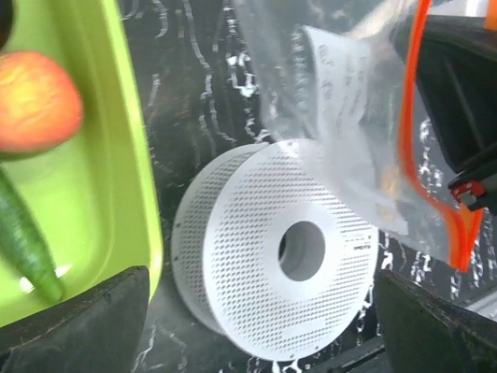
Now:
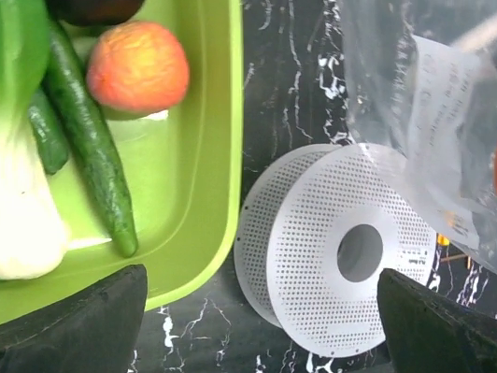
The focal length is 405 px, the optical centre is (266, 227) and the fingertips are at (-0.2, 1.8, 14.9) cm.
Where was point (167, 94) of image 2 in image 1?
[59, 127]
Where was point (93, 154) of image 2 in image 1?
out of view
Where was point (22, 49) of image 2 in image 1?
out of view
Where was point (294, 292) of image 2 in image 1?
[240, 304]
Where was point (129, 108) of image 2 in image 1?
[19, 149]
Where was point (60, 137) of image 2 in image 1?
out of view
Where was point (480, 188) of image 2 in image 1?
[394, 178]
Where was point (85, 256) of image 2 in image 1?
[6, 312]
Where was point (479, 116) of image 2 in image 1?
[377, 106]
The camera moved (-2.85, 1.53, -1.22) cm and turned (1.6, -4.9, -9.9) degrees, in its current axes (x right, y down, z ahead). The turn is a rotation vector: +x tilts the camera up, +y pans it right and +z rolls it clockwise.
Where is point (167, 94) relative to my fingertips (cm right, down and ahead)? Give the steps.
In image 1: (59, 127)
Lens distortion: small
Corrected for the turn = (59, 127) rotated by (-1.6, 4.9, 9.9) degrees = (120, 113)
Disparity in x = 120 − 167 = -47 px
Pixels from centre = 120 − 266 = -146 px
Depth = (focal length × move right − pixels from centre × move ahead) ÷ disparity = (405 × (-2.85) − (-146) × (-1.22)) ÷ (-47) = (-1154.25 − 178.12) ÷ (-47) = -1332.37 ÷ (-47) = 28.3 cm
Right of the camera = (x − centre x) × depth ÷ focal length = (167 − 266) × 28.3 ÷ 405 = -6.9 cm
Down from the camera = (y − centre y) × depth ÷ focal length = (94 − 227) × 28.3 ÷ 405 = -9.3 cm
Offset = (right, down, depth) − fingertips = (-6.9, -9.3, 28.3) − (-0.2, 1.8, 14.9) = (-6.7, -11.1, 13.4) cm
Between the fingers? no
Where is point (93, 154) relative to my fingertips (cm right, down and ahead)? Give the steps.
In image 1: out of view, so can't triangulate
Depth ≈ 28.3 cm
Right of the camera = (x − centre x) × depth ÷ focal length = (93 − 266) × 28.3 ÷ 405 = -12.1 cm
Down from the camera = (y − centre y) × depth ÷ focal length = (154 − 227) × 28.3 ÷ 405 = -5.1 cm
Offset = (right, down, depth) − fingertips = (-12.1, -5.1, 28.3) − (-0.2, 1.8, 14.9) = (-11.9, -6.9, 13.4) cm
Between the fingers? no
